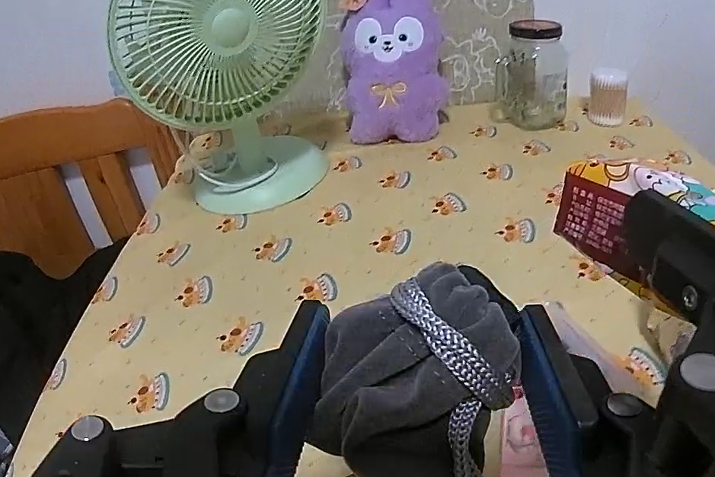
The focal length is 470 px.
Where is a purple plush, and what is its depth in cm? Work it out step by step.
Pixel: (394, 35)
Endpoints: (345, 65), (439, 57)
Span in the image = √((439 − 345)² + (65 − 57)²) = 94 px
Actual span ≈ 12.7 cm
Distance = focal length × actual span ÷ span in the image = 470 × 12.7 ÷ 94 = 63.5 cm
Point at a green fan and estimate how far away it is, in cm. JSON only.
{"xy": [216, 11], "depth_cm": 35.9}
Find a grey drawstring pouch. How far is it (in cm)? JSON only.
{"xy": [419, 365], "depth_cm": 10.1}
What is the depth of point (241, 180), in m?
0.531
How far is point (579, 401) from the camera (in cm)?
7.7
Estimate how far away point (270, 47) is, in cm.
41.9
